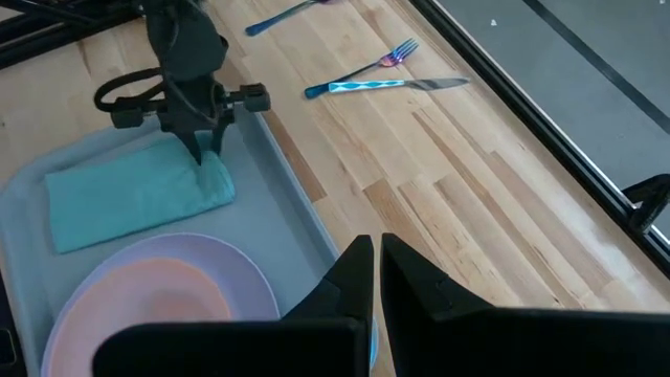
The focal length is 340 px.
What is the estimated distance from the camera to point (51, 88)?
523 millimetres

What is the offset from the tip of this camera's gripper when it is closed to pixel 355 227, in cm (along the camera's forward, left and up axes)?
(34.5, -0.8, -3.3)

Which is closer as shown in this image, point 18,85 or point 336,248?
point 336,248

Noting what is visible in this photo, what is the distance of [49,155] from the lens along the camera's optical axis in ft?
1.551

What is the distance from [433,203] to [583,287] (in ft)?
0.708

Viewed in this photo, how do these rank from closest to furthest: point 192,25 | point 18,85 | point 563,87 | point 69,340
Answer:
point 192,25
point 69,340
point 18,85
point 563,87

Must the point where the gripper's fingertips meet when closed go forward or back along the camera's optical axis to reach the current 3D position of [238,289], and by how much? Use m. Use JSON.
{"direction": "forward", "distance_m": 0.306}

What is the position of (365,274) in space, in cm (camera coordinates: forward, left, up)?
(7.4, -0.5, -1.9)

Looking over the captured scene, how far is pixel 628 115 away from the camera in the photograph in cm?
158.0

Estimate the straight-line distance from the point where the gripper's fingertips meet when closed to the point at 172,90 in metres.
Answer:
0.327

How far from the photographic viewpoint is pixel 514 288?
0.428 m

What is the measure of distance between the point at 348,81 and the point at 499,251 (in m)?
0.341

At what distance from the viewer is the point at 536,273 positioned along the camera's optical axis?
0.436 meters

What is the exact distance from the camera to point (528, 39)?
1.719 metres

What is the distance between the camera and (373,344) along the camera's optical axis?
0.396m

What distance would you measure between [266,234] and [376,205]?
0.153m

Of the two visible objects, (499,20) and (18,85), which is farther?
(499,20)

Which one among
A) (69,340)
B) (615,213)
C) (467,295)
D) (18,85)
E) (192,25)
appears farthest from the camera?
(18,85)

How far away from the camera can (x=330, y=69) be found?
552 mm

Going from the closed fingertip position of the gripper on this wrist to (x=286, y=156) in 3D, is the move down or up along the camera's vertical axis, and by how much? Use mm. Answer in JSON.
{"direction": "up", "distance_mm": 66}

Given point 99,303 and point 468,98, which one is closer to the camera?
point 99,303

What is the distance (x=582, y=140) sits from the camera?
4.961ft

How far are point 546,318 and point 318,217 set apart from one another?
417 millimetres

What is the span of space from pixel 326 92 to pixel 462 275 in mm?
336

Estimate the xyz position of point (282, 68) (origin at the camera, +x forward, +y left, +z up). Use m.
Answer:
(0.551, 0.097, 0.198)

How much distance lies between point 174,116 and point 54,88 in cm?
30.9

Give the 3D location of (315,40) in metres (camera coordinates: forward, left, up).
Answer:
(0.575, 0.045, 0.255)
